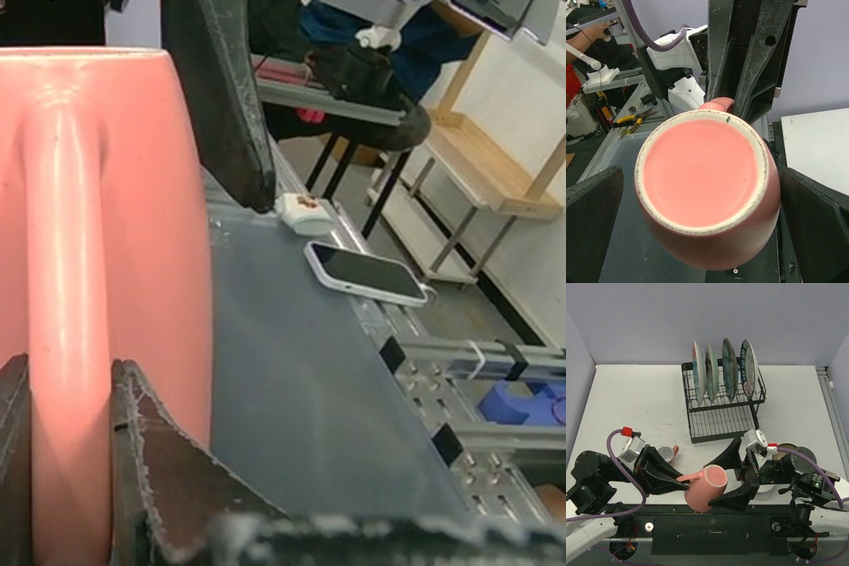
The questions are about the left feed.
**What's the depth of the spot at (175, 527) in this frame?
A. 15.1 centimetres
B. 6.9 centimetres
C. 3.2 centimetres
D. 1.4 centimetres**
B

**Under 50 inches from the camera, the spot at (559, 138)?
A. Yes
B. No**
B

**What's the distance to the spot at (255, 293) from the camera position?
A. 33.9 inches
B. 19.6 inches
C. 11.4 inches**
A

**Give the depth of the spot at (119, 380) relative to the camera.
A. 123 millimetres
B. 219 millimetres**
A

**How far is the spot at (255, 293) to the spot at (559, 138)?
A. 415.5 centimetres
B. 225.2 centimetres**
B

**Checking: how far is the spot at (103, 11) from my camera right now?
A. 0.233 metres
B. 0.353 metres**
A

